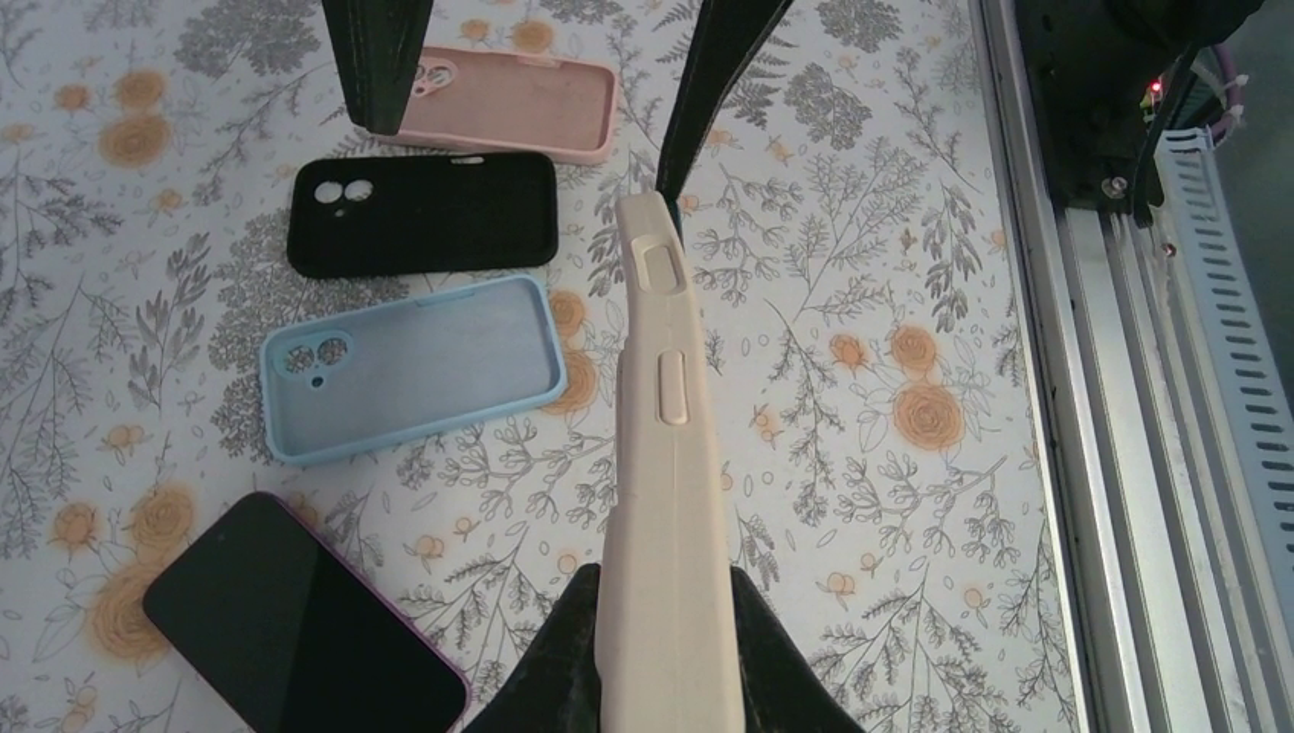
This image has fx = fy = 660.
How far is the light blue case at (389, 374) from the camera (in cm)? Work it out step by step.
True size ≈ 15.4 cm
Edges: (264, 403), (556, 337)
Size in the image = √((556 − 264)² + (403 − 337)²) = 299 px
Depth = focal length × true size / size in the image = 660 × 15.4 / 299 = 34.0 cm
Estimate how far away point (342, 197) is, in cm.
39.1
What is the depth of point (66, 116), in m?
0.402
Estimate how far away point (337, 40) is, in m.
0.159
